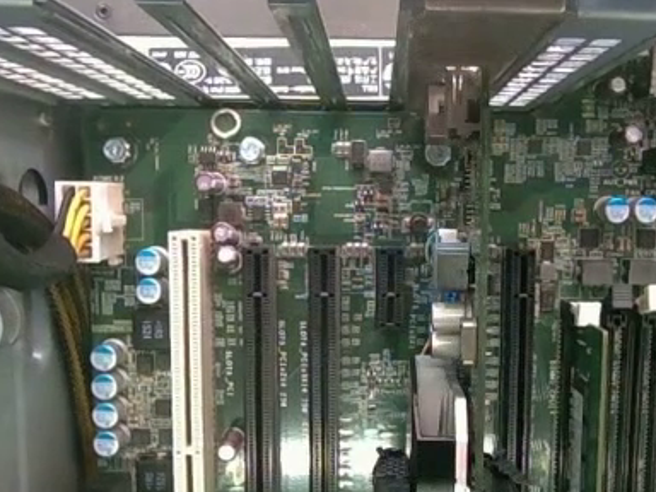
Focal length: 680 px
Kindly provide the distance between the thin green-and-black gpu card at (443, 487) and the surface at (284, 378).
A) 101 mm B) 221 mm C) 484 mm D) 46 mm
A) 101 mm
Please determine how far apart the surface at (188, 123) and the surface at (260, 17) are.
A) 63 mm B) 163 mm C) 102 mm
C) 102 mm
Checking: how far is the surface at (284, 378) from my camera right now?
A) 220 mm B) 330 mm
A) 220 mm
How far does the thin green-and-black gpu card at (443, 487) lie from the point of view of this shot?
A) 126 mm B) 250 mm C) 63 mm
A) 126 mm
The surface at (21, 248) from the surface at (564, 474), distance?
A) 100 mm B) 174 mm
B) 174 mm
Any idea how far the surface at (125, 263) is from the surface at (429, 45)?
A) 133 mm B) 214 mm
A) 133 mm
